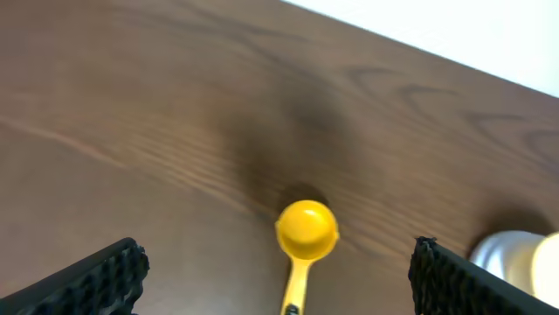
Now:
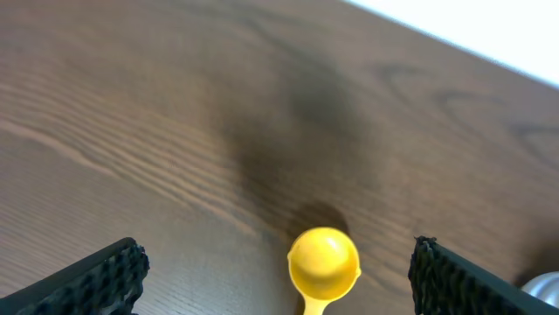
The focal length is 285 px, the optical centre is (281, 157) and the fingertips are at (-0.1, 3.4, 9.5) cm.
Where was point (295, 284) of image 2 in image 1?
[283, 248]
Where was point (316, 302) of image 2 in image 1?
[302, 261]
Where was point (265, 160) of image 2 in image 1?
[256, 151]
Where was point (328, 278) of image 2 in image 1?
[312, 244]
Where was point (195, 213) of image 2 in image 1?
[196, 196]
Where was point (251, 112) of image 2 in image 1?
[244, 113]
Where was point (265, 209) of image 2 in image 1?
[256, 191]
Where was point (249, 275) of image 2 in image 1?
[244, 244]
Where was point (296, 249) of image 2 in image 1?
[283, 221]
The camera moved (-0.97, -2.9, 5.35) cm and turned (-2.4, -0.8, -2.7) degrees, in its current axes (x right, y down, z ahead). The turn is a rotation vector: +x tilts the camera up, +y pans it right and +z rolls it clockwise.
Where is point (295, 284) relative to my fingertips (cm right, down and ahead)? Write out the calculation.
In image 1: (283, 248)
Lens distortion: small
Without the rotation = (283, 248) rotated by (2.4, 0.8, 2.7) degrees = (283, 235)
Shift in y = 235 - 284 = -49 px
Pixels from centre = 235 - 157 = 78 px
Depth = (focal length * move down - pixels from centre * move ahead) / shift = (285 * (-2.9) - 78 * 5.35) / (-49) = (-826.5 - 417.3) / (-49) = -1243.8 / (-49) = 25.4 cm
Right of the camera = (x - centre x) * depth / focal length = (295 - 281) * 25.4 / 285 = 1.2 cm
Down from the camera = (y - centre y) * depth / focal length = (284 - 157) * 25.4 / 285 = 11.3 cm
Offset = (right, down, depth) - fingertips = (1.2, 11.3, 25.4) - (-0.1, 3.4, 9.5) = (1.3, 7.9, 15.9) cm
Would the fingertips close on that exact spot? no
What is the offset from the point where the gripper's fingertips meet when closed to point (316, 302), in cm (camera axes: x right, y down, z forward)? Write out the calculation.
In image 1: (302, 261)
Lens distortion: small
Without the rotation = (302, 261) rotated by (2.4, 0.8, 2.7) degrees = (301, 249)
Shift in y = 249 - 302 = -53 px
Pixels from centre = 249 - 157 = 92 px
Depth = (focal length * move down - pixels from centre * move ahead) / shift = (285 * (-2.9) - 92 * 5.35) / (-53) = (-826.5 - 492.2) / (-53) = -1318.7 / (-53) = 24.9 cm
Right of the camera = (x - centre x) * depth / focal length = (316 - 281) * 24.9 / 285 = 3.1 cm
Down from the camera = (y - centre y) * depth / focal length = (302 - 157) * 24.9 / 285 = 12.7 cm
Offset = (right, down, depth) - fingertips = (3.1, 12.7, 24.9) - (-0.1, 3.4, 9.5) = (3.2, 9.3, 15.4) cm
Would the fingertips close on that exact spot? no
